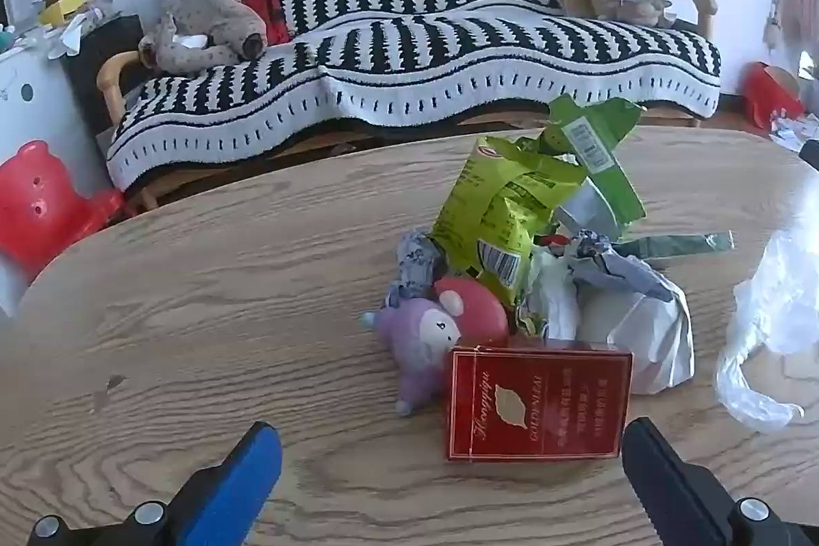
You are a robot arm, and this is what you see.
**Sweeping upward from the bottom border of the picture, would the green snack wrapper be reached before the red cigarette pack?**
no

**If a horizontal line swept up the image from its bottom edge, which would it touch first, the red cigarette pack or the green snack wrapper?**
the red cigarette pack

